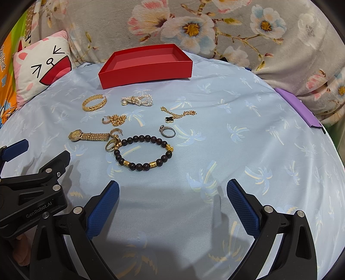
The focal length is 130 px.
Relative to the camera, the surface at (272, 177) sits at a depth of 14.4 cm.
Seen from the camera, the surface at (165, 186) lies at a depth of 13.5 cm.
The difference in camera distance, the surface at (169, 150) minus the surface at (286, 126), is -7.3 cm.
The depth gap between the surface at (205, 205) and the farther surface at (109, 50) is 33.9 cm.
